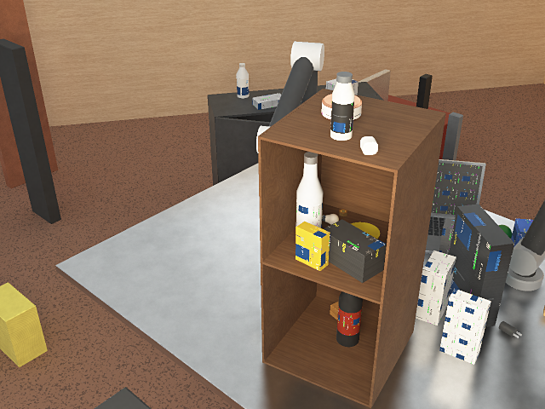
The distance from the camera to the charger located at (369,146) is 1.19 m.
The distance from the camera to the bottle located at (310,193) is 1.41 m.
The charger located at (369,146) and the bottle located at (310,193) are 0.25 m apart.
